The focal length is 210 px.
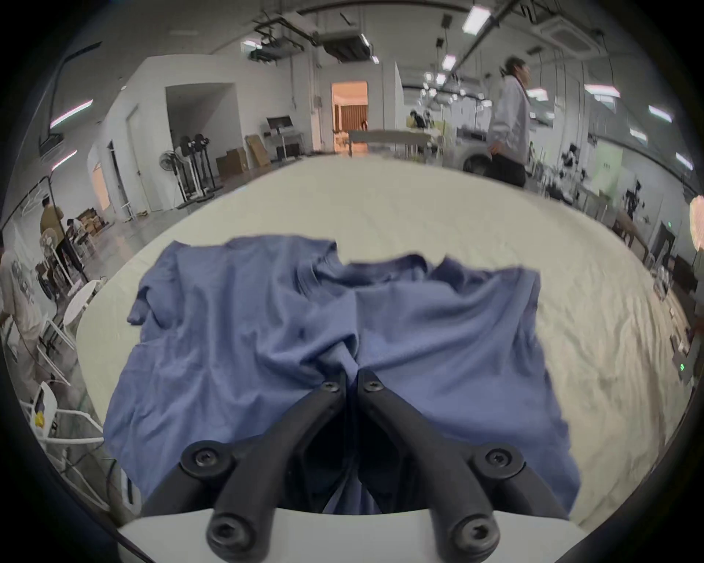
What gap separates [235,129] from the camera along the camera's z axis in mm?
3569

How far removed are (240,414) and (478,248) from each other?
0.354 metres

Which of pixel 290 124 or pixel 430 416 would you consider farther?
pixel 290 124

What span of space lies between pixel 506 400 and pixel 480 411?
0.030 meters

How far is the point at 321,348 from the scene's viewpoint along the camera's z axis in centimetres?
15.0

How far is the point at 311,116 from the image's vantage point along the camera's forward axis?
481.1cm

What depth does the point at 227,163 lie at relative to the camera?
397.4cm

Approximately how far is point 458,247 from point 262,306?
27.0 centimetres

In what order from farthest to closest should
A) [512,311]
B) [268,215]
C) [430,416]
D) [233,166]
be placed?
[233,166] > [268,215] > [512,311] > [430,416]

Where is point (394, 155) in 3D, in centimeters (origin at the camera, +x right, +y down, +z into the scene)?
(114.2, -345.8, 496.2)

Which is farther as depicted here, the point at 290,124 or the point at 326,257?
the point at 290,124

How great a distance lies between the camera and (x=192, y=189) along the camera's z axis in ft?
10.866

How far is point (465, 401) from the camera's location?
13.1cm

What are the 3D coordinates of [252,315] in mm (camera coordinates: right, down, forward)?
(-89, 30, 171)

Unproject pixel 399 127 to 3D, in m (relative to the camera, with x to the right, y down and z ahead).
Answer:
(1.508, -5.028, 5.439)

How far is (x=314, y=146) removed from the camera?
5.485m

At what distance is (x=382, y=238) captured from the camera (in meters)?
0.293

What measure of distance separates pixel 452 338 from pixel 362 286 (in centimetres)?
9.8

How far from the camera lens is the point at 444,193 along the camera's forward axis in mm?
481

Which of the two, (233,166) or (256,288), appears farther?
(233,166)

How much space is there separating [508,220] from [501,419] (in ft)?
1.417

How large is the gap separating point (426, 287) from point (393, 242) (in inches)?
4.36

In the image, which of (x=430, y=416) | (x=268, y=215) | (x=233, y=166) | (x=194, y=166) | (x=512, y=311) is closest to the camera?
(x=430, y=416)
